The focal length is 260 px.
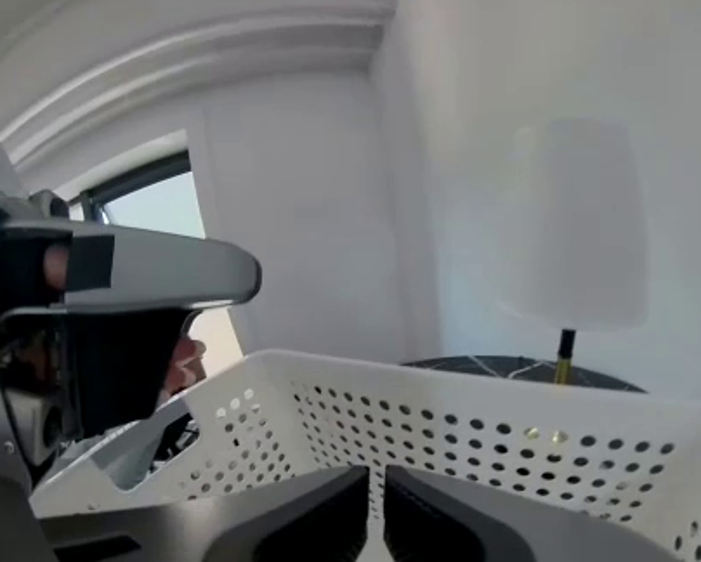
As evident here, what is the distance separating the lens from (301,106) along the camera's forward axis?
141.1cm

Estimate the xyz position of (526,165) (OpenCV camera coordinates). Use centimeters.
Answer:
(15.6, -11.4, 21.0)

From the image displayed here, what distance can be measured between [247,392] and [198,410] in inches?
1.83

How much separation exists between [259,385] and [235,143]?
155.5cm

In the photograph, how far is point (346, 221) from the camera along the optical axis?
1541 mm

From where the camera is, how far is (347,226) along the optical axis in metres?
1.546

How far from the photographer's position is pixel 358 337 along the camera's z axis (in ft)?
5.435

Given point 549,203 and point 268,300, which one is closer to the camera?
point 549,203

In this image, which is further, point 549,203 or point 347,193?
point 347,193

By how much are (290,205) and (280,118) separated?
1.632 ft

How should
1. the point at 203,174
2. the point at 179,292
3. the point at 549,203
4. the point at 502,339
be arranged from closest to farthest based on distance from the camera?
the point at 179,292 → the point at 549,203 → the point at 502,339 → the point at 203,174

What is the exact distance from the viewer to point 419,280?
4.309 ft

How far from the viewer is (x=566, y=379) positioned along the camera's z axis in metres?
0.228

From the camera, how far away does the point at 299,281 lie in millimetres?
1554

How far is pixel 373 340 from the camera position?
5.497 feet

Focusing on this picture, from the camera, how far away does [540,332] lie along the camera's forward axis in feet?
1.817

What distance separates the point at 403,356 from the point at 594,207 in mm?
1678

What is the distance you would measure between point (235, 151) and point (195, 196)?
55.4 centimetres

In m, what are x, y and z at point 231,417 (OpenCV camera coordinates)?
(-0.107, 0.114, 0.200)

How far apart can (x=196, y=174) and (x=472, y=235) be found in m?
1.441

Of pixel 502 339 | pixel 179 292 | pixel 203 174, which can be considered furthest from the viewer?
pixel 203 174

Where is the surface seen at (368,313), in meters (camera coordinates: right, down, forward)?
(0.113, 0.200, 1.643)

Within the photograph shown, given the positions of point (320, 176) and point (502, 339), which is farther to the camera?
point (320, 176)
